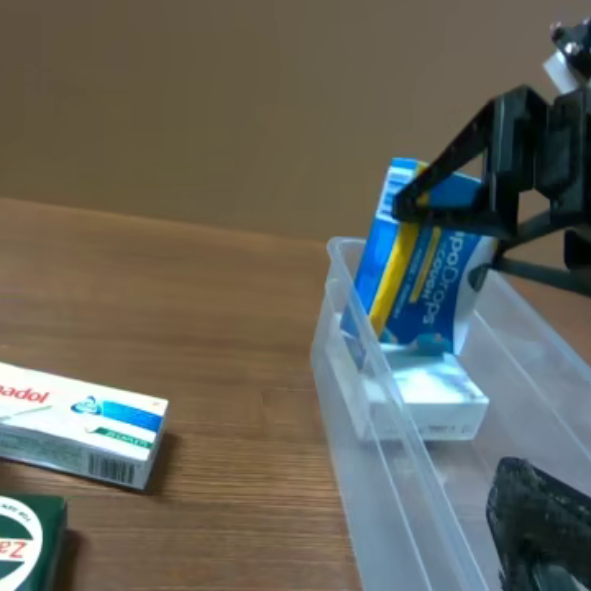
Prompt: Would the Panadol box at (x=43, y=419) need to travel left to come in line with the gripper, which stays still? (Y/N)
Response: N

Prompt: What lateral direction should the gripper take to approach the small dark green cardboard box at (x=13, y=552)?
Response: Left

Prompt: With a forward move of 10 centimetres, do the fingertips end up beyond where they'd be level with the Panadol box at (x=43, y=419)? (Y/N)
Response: N

